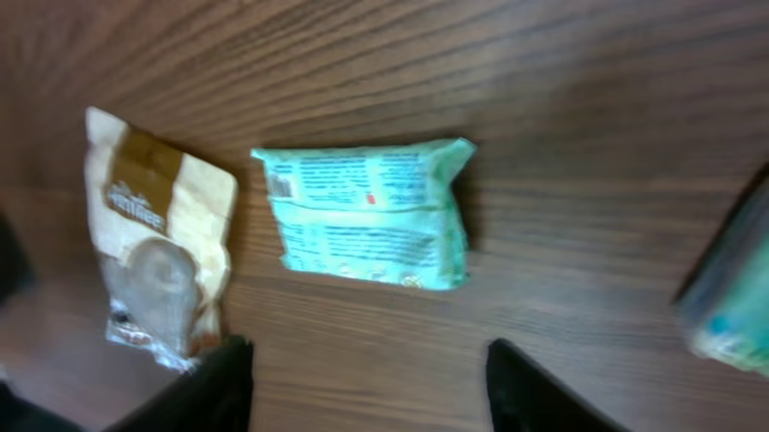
- the move from the teal packet at x=362, y=199 to the barcode at x=279, y=184 in camera left/right, up/down, forward/back? Report lengths in centimetres.
= left: 4.7 / up: 0.9 / forward: 2.5
- Would a 3.7 cm gap between the fingers be too small for the teal packet?
= Yes.
